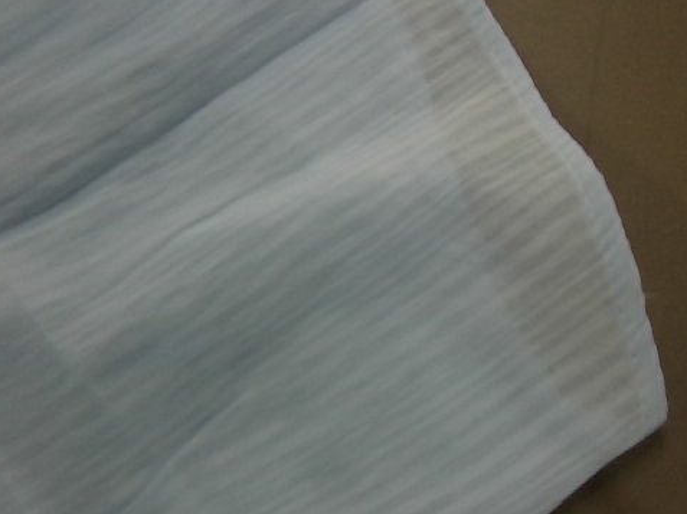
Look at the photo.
What's the distance to the point at (x=169, y=425) from the camera position (centimetres)? Reply in plain English.
Answer:
The point at (x=169, y=425) appears at a camera distance of 16.6 cm.
How far are the point at (x=190, y=195) and the point at (x=441, y=141) from each other (centimetres)? Reply in plain English.
Answer:
The straight-line distance between the point at (x=190, y=195) and the point at (x=441, y=141) is 6.8 cm.
Not the pixel distance, the real one: how far is the point at (x=686, y=462) from the point at (x=481, y=474) (centimetres)? Reply in plain English.
Answer:
Straight-line distance, the point at (x=686, y=462) to the point at (x=481, y=474): 4.8 cm.
I'd like the distance from the camera to the point at (x=686, y=462). Measure in centimetres. Reply in plain English.
Answer:
The point at (x=686, y=462) lies at roughly 15.2 cm from the camera.
